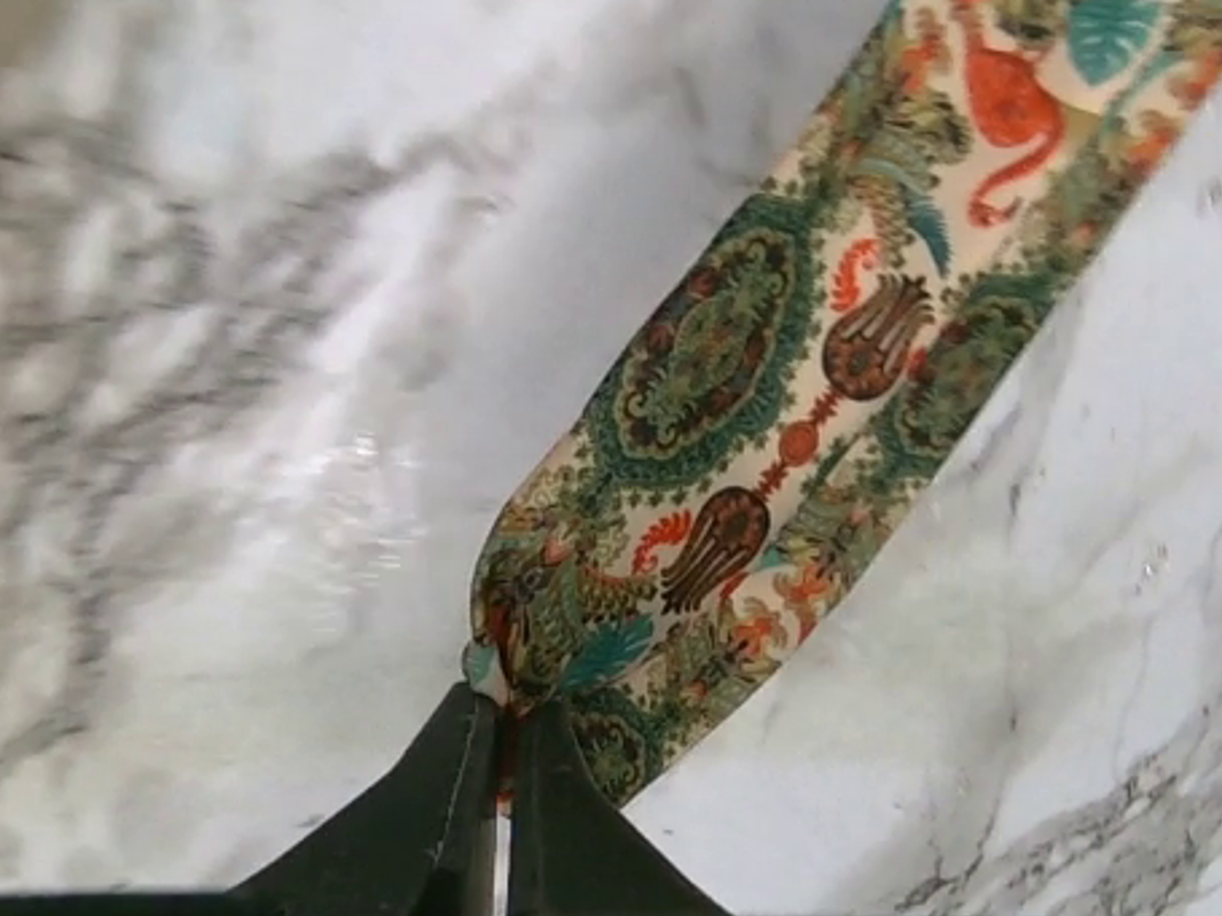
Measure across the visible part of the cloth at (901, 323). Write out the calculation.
Real span: about 4.4 cm
Endpoints: (743, 204), (992, 392)
Apparent span = sqrt((992 - 743)^2 + (392 - 204)^2) = 312 px
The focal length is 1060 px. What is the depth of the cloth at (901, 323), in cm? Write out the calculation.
Distance from the camera = focal length * real span / apparent span = 1060 * 4.4 / 312 = 14.9 cm
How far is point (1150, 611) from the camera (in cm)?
23.0
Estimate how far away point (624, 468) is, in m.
0.143
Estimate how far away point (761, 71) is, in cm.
19.7
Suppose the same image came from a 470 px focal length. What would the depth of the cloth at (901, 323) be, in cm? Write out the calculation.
Distance from the camera = focal length * real span / apparent span = 470 * 4.4 / 312 = 6.6 cm
